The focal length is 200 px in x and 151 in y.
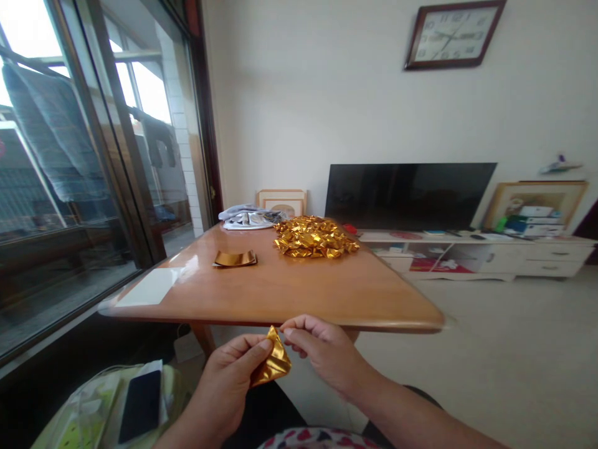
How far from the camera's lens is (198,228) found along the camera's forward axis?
5.898ft

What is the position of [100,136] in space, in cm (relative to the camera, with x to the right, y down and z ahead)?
(-76.5, -45.7, 68.4)

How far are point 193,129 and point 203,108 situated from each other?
205 millimetres

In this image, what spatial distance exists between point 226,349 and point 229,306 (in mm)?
196

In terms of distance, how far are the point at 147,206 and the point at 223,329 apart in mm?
816

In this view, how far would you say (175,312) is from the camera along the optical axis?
42.5cm

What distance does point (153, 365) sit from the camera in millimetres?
529

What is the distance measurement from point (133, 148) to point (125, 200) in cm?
29.0

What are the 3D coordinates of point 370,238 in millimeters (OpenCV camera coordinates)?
(604, 170, 1827)

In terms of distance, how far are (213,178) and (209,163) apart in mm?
154

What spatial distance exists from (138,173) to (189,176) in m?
0.912

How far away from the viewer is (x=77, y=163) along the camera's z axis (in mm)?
1283

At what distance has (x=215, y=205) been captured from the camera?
1680 millimetres

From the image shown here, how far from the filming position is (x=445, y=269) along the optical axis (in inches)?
79.19

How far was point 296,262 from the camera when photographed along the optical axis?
750 mm

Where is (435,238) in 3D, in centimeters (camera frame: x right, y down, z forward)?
(118.4, 17.0, 195.3)

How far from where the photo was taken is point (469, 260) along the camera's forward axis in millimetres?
2109

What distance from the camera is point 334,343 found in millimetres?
253
